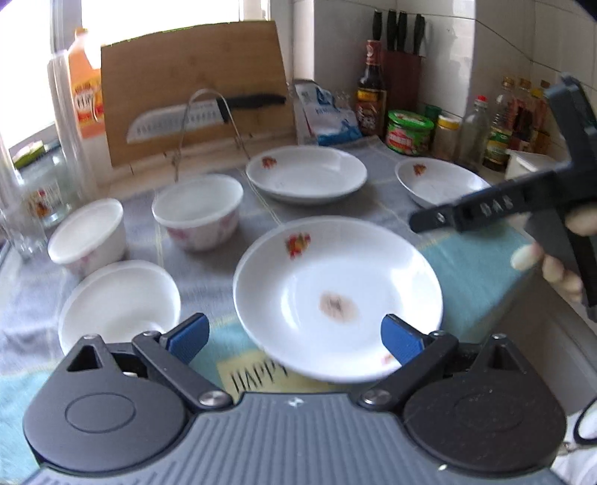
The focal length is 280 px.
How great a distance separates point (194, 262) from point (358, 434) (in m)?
0.278

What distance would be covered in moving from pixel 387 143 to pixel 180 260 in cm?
50.7

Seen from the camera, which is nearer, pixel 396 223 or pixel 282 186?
pixel 396 223

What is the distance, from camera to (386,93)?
0.542 m

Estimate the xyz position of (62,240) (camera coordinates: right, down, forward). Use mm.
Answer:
(-288, -7, 252)

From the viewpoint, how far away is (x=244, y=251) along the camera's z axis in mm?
307

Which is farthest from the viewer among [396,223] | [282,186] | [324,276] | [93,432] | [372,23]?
[372,23]

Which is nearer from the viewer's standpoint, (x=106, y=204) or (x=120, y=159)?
(x=106, y=204)

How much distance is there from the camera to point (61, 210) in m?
0.363

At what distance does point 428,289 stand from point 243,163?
392mm

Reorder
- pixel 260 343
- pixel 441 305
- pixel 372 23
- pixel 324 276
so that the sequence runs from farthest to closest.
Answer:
pixel 372 23
pixel 324 276
pixel 441 305
pixel 260 343

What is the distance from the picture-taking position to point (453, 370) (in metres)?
0.082

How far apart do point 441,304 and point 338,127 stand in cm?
45.1

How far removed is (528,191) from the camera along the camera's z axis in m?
0.113

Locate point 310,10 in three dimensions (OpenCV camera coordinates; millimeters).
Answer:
(30, -546, 471)

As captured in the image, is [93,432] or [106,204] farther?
[106,204]

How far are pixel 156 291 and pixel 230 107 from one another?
1.190ft

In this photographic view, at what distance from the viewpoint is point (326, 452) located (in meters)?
0.042

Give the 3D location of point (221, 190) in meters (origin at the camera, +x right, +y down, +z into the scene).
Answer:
(-0.097, -0.071, 0.344)

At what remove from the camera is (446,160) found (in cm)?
55.0

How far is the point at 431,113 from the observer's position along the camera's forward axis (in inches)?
21.55

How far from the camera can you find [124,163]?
39.5 centimetres

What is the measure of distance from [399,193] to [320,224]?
0.191m
